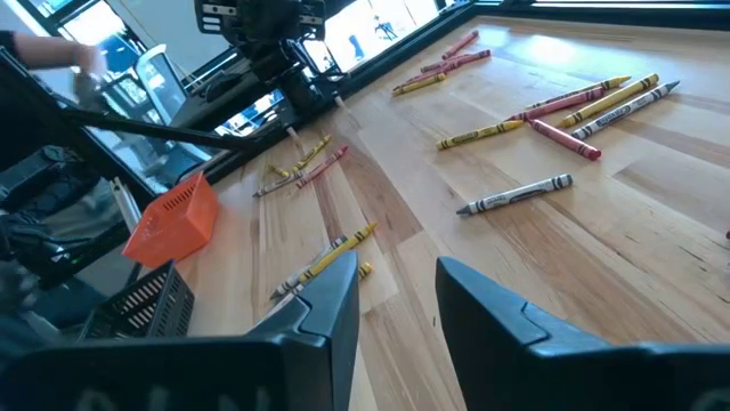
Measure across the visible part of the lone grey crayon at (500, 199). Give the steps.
Physical size ≈ 9.2 cm
Endpoints: (456, 213), (572, 178)
Size in the image = √((572 − 456)² + (213 − 178)²) = 121 px
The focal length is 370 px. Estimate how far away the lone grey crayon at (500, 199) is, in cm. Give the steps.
Depth = focal length × physical size ÷ size in the image = 370 × 9.2 ÷ 121 = 28.1 cm
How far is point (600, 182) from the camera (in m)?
0.272
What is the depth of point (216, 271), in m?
0.459
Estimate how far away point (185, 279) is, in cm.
48.4
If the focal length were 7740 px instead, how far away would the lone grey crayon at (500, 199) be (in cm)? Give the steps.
Depth = focal length × physical size ÷ size in the image = 7740 × 9.2 ÷ 121 = 588.5 cm
